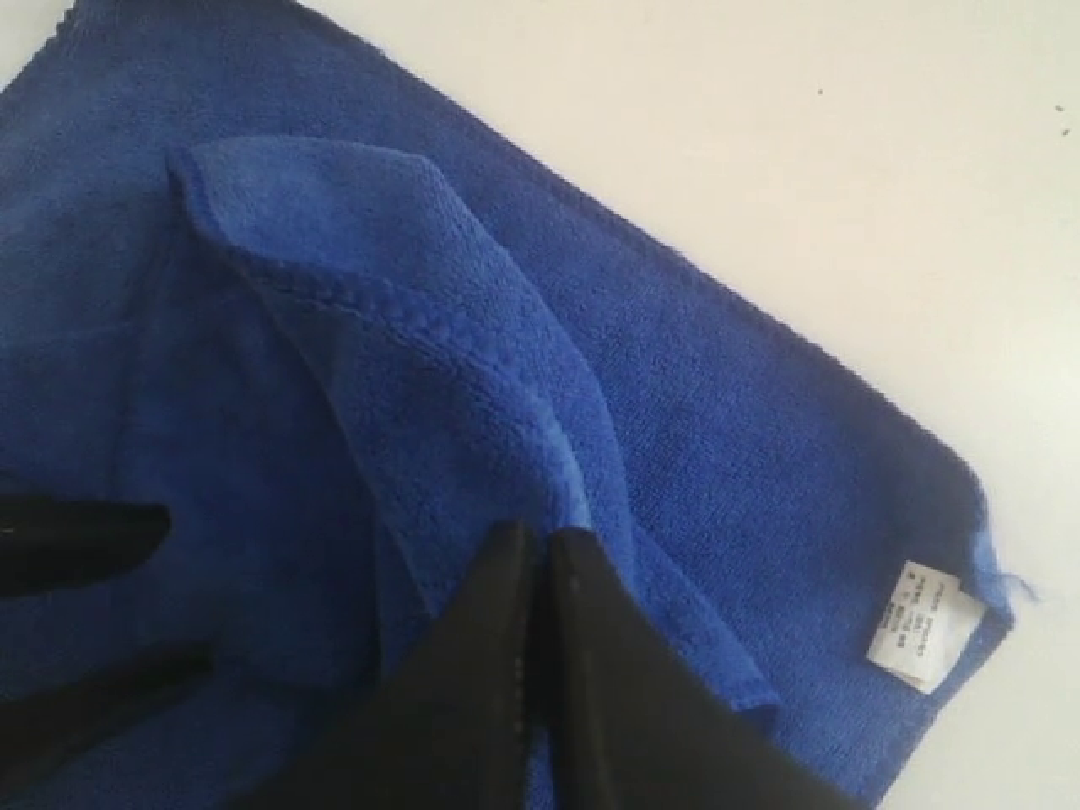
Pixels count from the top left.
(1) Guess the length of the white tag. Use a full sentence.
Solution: The estimated length of the white tag is 2.8 centimetres.
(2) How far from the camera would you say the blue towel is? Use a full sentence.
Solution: The camera is separated from the blue towel by 20.3 centimetres.
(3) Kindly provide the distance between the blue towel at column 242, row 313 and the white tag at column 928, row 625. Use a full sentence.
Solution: The 3D distance between the blue towel at column 242, row 313 and the white tag at column 928, row 625 comes to 18.6 centimetres.
